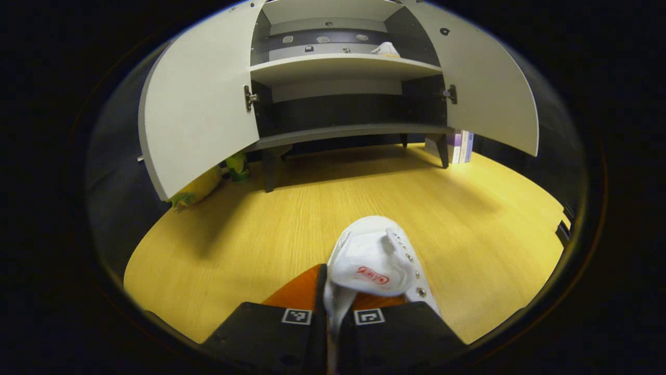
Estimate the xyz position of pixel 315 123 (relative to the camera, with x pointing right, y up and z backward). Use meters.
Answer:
(-0.061, 0.254, -0.527)

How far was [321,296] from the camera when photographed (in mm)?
87

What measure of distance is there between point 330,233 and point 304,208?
0.085 metres

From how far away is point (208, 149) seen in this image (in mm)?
146

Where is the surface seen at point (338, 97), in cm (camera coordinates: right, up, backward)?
(1.9, 35.1, -48.7)

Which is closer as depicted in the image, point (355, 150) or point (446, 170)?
point (446, 170)

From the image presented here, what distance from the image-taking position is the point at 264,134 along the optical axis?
375mm

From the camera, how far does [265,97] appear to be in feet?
1.264

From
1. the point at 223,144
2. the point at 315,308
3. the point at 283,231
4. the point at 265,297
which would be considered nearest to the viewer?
the point at 315,308

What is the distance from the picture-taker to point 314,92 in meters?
0.468

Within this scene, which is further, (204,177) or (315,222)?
(204,177)

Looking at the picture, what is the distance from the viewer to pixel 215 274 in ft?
0.519

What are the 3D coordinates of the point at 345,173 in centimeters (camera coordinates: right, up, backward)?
(3.1, 4.2, -40.6)

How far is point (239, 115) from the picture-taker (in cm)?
21.8

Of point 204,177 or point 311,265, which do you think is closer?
point 311,265

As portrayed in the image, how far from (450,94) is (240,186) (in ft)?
1.995

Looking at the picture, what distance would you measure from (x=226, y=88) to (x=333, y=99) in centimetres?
40.4

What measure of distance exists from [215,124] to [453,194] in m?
0.422

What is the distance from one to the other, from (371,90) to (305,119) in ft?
0.871

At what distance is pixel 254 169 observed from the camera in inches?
20.43

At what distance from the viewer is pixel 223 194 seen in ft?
1.234

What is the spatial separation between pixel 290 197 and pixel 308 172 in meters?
0.129

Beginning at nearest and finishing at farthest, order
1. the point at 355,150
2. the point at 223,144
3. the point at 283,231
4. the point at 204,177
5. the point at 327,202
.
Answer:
1. the point at 223,144
2. the point at 283,231
3. the point at 327,202
4. the point at 204,177
5. the point at 355,150
